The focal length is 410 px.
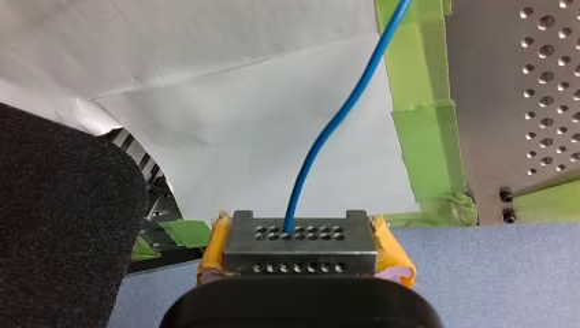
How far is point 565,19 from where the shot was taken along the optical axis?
24.1cm

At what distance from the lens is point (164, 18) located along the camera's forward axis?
303 millimetres

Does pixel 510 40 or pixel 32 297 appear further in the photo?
pixel 32 297

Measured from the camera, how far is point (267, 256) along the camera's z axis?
0.365 ft

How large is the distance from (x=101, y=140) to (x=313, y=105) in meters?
0.231

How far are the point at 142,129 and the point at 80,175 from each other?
0.072 metres

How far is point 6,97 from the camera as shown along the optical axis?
15.48 inches

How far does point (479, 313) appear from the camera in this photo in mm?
506

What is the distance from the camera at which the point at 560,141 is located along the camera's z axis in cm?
30.6

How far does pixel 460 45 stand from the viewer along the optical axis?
0.264 m

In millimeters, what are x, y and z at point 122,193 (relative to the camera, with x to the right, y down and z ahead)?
(-165, 17, 402)

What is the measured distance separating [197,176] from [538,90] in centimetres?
31.0

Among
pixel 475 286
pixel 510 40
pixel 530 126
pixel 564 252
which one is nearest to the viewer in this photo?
pixel 510 40

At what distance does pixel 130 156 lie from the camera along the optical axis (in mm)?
441

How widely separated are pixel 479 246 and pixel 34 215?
1.423 feet

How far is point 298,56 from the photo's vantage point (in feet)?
0.963

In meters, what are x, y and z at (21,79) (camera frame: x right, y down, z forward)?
(-0.245, -0.087, 0.373)

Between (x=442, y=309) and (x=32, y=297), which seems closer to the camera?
(x=32, y=297)

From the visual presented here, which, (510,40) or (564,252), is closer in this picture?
(510,40)

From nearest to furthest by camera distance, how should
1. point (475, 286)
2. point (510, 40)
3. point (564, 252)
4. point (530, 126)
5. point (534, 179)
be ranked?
point (510, 40) → point (530, 126) → point (534, 179) → point (564, 252) → point (475, 286)

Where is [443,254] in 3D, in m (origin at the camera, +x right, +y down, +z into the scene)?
(0.169, 0.088, 0.458)

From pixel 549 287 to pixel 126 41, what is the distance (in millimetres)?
502

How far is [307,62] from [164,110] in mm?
152
